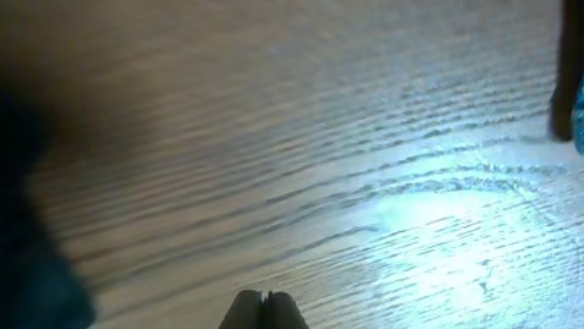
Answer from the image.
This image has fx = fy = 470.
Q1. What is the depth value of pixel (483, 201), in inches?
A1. 5.9 inches

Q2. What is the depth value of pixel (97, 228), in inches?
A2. 5.0 inches

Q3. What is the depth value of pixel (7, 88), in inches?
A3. 4.4 inches

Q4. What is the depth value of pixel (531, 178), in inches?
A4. 5.9 inches

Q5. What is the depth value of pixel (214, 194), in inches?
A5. 5.2 inches

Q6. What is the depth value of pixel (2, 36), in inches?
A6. 4.2 inches

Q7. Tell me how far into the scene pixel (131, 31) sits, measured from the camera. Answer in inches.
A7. 4.4 inches

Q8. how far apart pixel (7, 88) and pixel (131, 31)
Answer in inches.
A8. 1.3 inches

